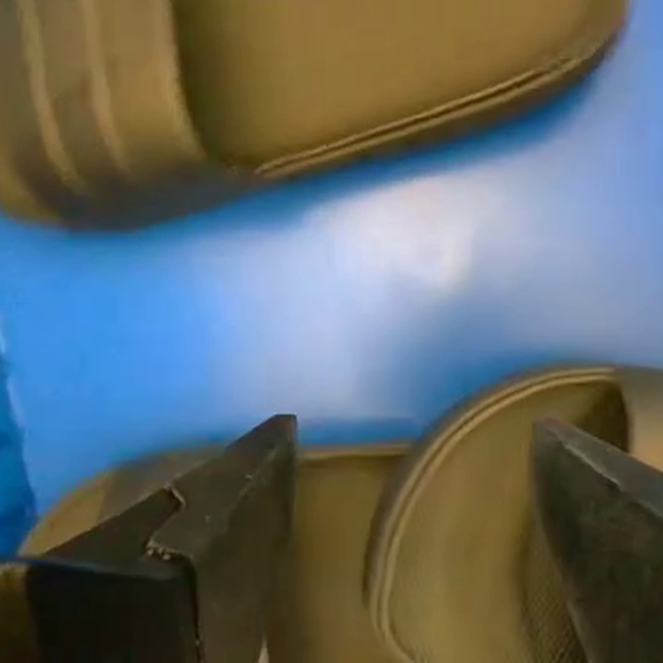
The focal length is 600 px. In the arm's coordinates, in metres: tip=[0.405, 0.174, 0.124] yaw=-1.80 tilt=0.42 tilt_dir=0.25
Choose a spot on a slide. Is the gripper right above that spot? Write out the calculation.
Slide: at (505, 498)
Spot straight below the gripper: (452, 393)
Gap right in the picture ≈ 0.019 m
Gap up in the picture ≈ -0.027 m
Picture right, in the arm's axes = (cos(yaw), sin(yaw)) = (cos(-1.80), sin(-1.80)) = (-0.227, -0.974)
Picture up, in the arm's axes = (-sin(yaw), cos(yaw)) = (0.974, -0.227)
Move = gap right × picture right + gap up × picture up = 0.019 × (-0.227, -0.974) + (-0.027) × (0.974, -0.227) = (-0.031, -0.012) m
Goal = tip + move = (0.405, 0.174) + (-0.031, -0.012) = (0.374, 0.162) m
Length of the move = √((-0.031)² + (-0.012)²) = 0.033 m
Lined up (within 0.02 m)? 0.033 ≥ 0.02, so no
